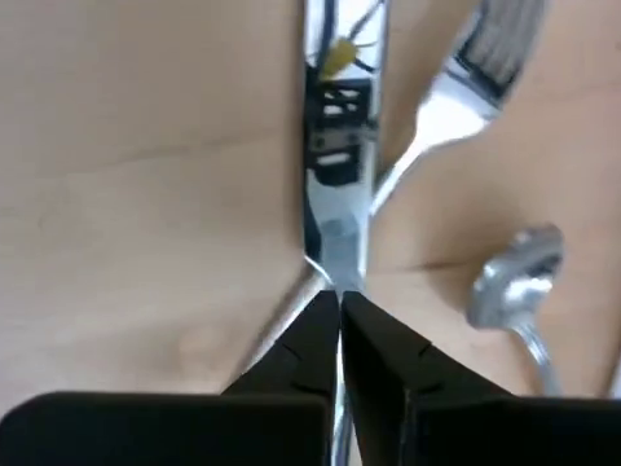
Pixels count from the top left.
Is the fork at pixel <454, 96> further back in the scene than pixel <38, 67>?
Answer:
yes
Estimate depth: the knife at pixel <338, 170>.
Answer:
10.6cm
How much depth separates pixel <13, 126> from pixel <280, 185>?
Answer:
2.6cm
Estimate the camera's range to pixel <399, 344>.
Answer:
7.3cm
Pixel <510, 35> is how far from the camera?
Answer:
11.0cm
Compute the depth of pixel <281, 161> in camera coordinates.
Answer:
10.8cm
